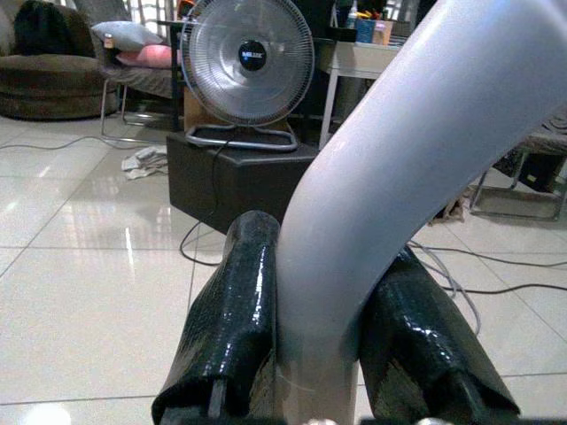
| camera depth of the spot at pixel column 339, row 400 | 83 mm. |
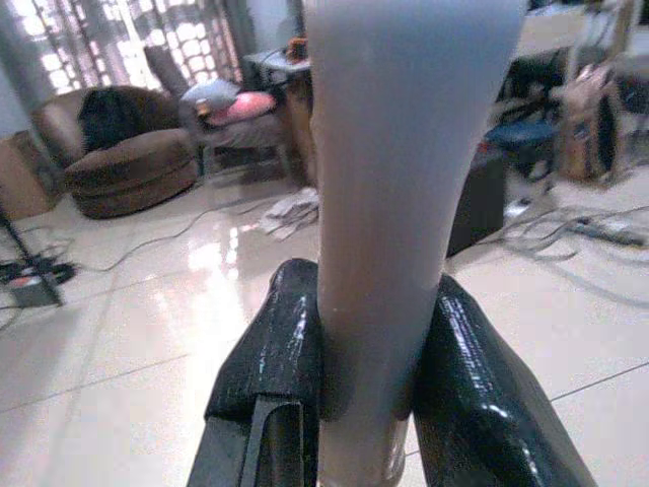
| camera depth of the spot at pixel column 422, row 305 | 64 mm. |
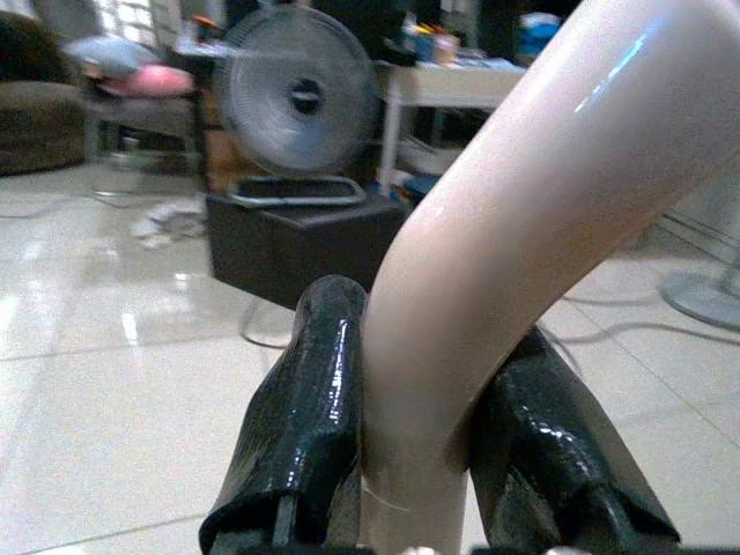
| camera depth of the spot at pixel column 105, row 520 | 800 mm. |
